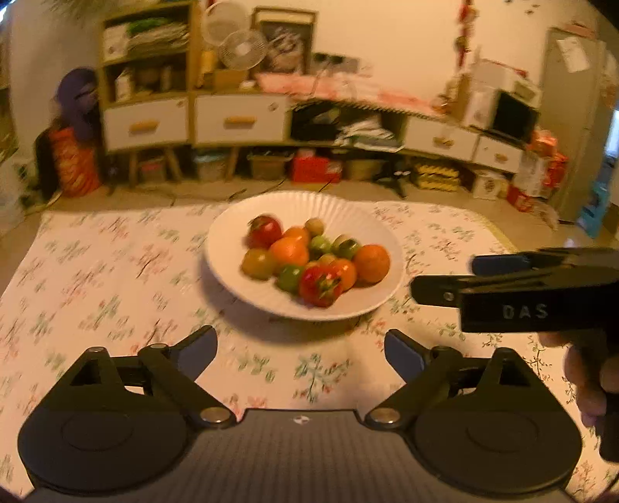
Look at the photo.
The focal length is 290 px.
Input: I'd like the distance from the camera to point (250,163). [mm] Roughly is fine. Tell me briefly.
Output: In this image, the depth of point (250,163) is roughly 1182 millimeters.
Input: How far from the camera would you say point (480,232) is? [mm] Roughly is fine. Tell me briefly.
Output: Measured from the camera, point (480,232) is 437 millimeters away.
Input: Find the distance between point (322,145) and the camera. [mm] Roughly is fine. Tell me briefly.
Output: Seen from the camera, point (322,145) lies at a depth of 1140 millimeters.
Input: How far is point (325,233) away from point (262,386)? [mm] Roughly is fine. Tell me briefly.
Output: The direct distance between point (325,233) and point (262,386) works out to 209 millimeters.
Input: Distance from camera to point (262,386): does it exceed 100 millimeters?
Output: Yes
